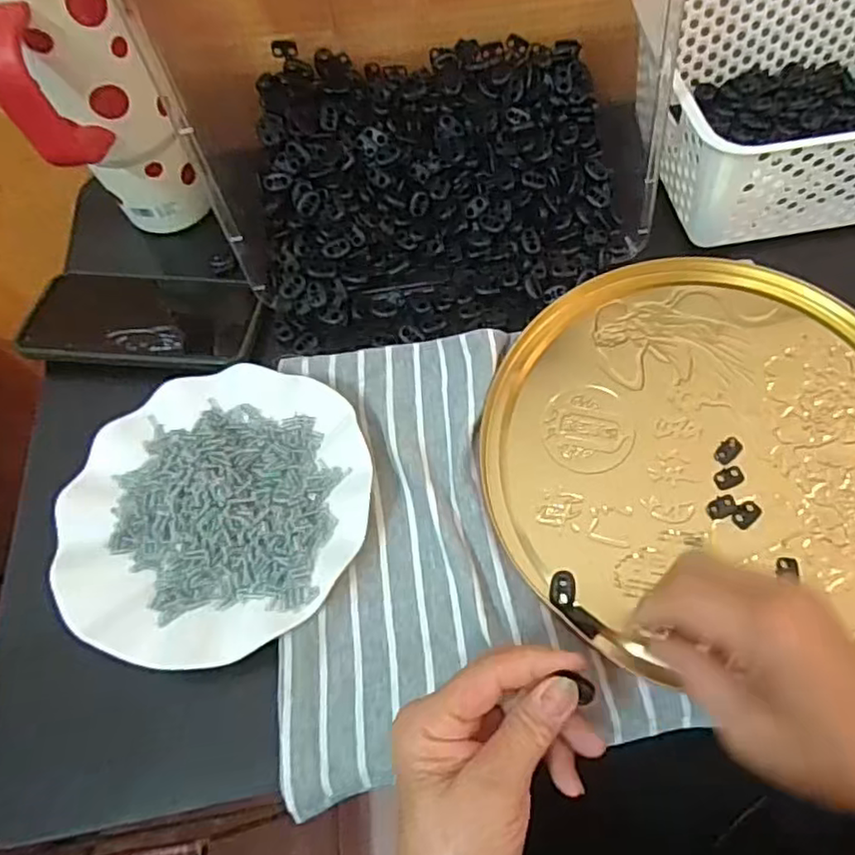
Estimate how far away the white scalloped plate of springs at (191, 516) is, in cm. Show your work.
Edges: (55, 512), (371, 512)
Real size ≈ 19.6 cm
Size in the image = 371 - 55 = 316 px
Focal length ≈ 660 px
Depth = focal length * real size / size in the image = 660 * 19.6 / 316 = 40.9 cm
